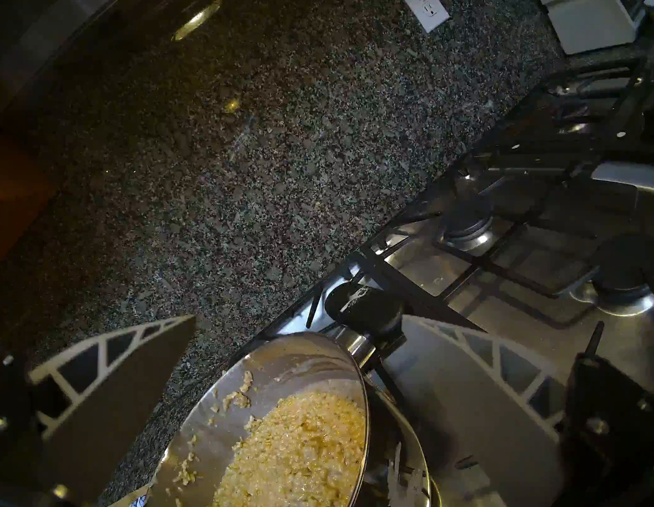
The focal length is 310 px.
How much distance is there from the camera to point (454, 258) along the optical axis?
15.14 inches

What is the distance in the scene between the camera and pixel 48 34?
32.6cm

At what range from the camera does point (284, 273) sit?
60.0 centimetres

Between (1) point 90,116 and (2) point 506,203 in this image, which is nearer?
(2) point 506,203

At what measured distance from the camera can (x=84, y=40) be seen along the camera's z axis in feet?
1.227

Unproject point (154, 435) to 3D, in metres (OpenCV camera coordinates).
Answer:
(-0.344, 0.375, 0.555)

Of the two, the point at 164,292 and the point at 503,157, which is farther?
the point at 164,292

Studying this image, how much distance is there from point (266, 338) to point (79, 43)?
583mm

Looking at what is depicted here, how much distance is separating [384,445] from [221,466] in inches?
7.58

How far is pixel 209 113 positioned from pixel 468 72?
524 mm

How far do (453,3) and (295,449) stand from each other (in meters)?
0.784

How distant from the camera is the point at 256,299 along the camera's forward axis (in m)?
0.599

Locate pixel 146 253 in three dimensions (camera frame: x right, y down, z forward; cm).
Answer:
(-32.8, 0.1, 51.9)

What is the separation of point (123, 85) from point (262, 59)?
24.3 cm

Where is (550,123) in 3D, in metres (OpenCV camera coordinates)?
(0.363, -0.205, 0.448)

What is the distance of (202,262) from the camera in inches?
21.73

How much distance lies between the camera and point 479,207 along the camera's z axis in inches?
16.92

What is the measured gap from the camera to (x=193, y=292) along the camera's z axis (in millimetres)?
562

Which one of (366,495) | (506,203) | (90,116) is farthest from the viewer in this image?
(90,116)

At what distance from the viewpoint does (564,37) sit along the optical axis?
59.6 centimetres

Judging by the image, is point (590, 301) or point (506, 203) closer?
point (590, 301)

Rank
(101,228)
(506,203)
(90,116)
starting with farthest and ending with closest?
1. (101,228)
2. (90,116)
3. (506,203)

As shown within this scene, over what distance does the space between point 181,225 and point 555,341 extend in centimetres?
55.3
